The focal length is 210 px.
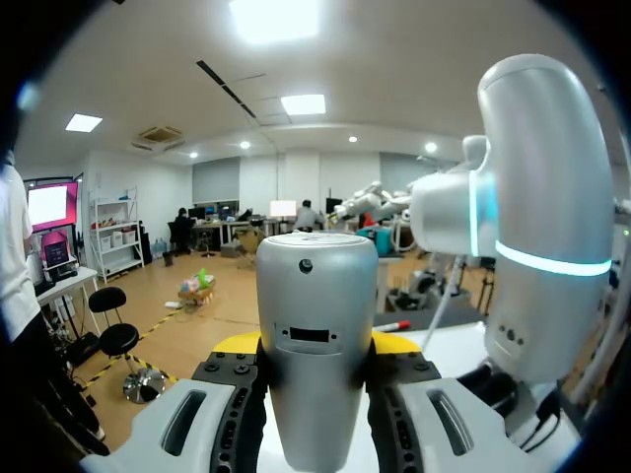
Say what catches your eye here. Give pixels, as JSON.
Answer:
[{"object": "silver cylindrical inspection probe", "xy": [315, 335]}]

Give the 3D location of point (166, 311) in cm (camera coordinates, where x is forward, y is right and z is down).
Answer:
(184.7, -179.5, 79.1)

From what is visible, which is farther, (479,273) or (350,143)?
(350,143)

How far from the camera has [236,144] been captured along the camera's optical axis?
12.759ft

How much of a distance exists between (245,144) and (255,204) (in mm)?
1509

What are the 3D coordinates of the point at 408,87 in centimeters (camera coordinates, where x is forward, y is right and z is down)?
(190.7, 110.9, -197.7)

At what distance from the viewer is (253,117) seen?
287.5cm

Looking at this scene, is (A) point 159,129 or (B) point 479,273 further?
(B) point 479,273

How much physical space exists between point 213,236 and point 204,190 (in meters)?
1.310

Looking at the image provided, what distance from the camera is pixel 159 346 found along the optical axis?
126.3 centimetres

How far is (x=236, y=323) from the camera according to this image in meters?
1.846

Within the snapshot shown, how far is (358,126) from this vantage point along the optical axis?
3.292 metres

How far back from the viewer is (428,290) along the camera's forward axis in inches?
74.48

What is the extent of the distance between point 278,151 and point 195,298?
3933 millimetres

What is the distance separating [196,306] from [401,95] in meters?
3.757

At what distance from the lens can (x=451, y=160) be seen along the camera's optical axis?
14.145 feet

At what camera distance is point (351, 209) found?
1.499 m

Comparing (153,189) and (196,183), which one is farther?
(196,183)
